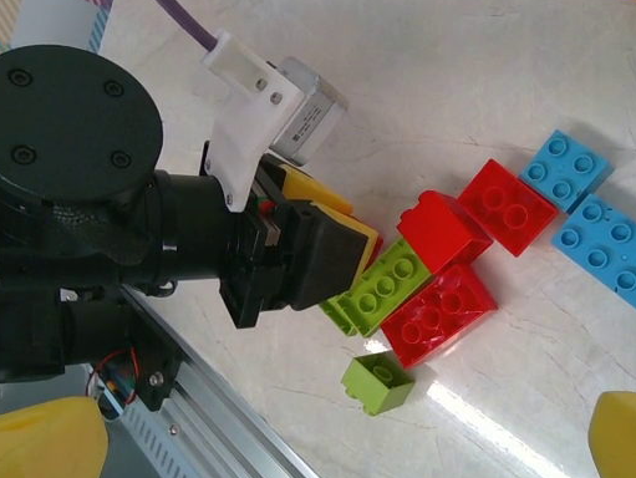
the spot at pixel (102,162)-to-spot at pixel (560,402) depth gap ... 9.4 centimeters
